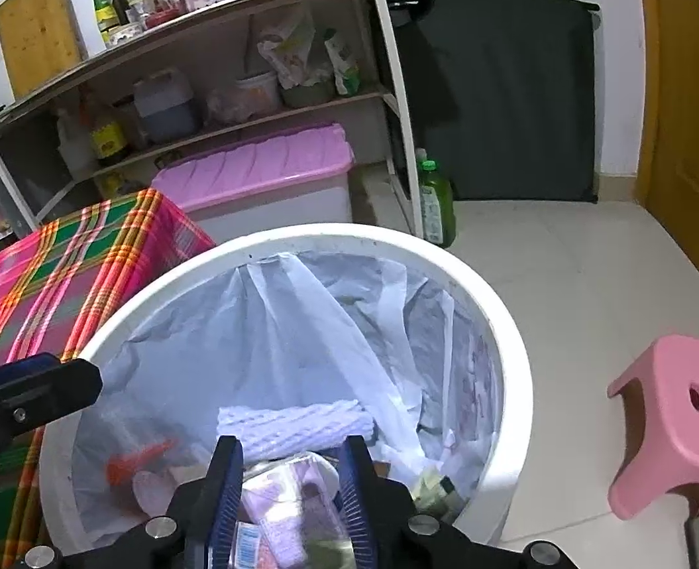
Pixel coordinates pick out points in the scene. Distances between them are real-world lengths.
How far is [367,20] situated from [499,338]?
3.798 ft

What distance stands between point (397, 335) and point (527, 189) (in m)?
1.16

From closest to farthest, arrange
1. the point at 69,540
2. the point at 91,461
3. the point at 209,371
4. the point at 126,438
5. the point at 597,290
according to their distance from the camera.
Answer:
the point at 69,540, the point at 91,461, the point at 126,438, the point at 209,371, the point at 597,290

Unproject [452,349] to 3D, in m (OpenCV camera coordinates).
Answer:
(0.058, 0.035, 0.223)

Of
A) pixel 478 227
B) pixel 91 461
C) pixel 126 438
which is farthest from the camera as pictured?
pixel 478 227

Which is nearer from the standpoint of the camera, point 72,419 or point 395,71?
point 72,419

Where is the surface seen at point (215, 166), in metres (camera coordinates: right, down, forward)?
(-0.332, -0.311, 0.979)

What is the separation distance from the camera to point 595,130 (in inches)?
42.54

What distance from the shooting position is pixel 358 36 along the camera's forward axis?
3.413 ft

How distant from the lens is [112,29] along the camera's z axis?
900mm

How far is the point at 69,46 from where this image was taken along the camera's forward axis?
89.0 centimetres

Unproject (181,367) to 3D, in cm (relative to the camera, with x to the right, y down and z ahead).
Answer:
(-11.3, 5.5, 25.5)

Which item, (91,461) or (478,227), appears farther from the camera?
(478,227)

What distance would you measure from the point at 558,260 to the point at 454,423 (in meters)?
0.92

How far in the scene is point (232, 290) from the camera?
270mm

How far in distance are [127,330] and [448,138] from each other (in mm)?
1126

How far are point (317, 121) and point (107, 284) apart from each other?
994 millimetres

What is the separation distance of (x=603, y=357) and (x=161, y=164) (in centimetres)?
130.5

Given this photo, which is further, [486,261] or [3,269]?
[486,261]

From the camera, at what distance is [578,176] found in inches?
45.65

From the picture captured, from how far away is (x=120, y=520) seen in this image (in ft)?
0.51

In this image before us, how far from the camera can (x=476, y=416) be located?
0.631 feet

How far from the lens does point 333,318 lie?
0.919 feet
